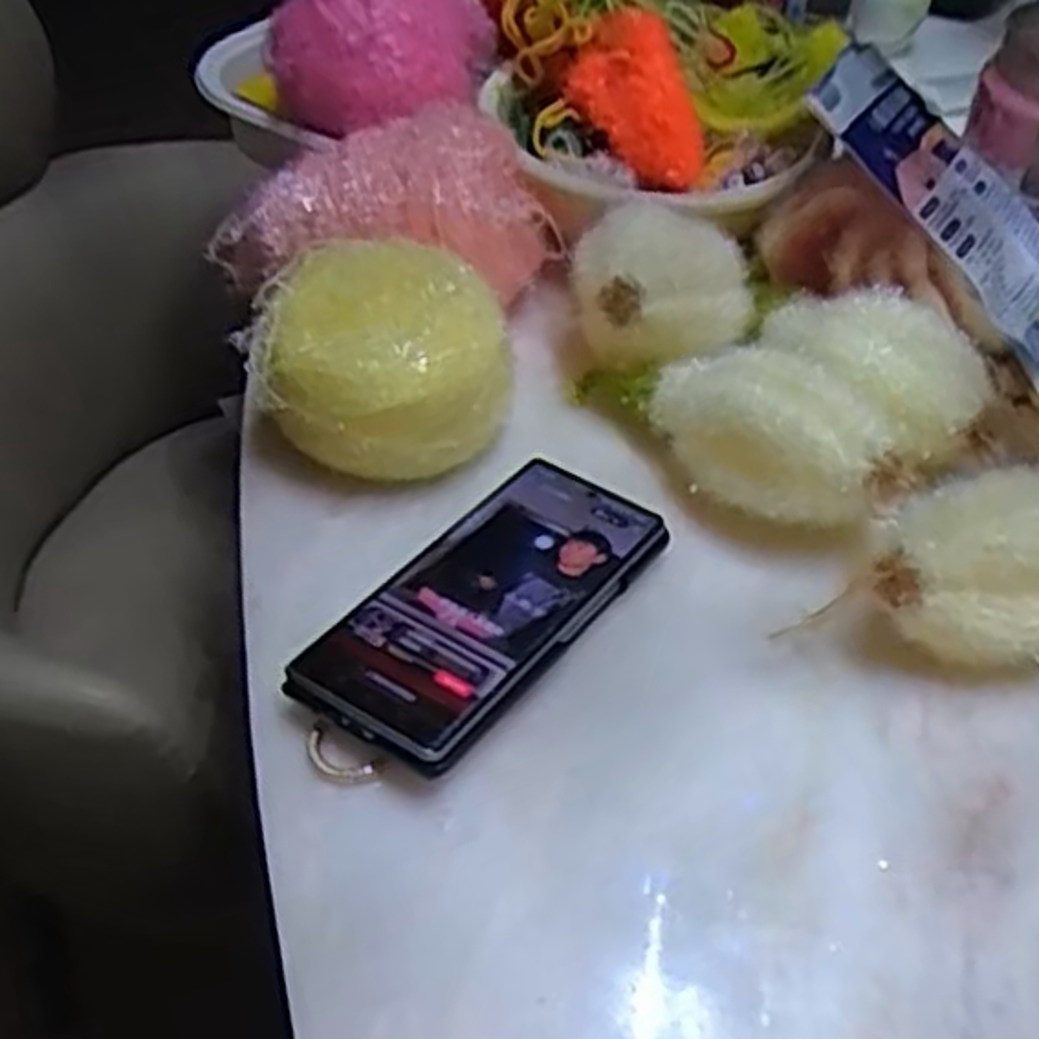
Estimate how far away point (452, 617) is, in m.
0.453
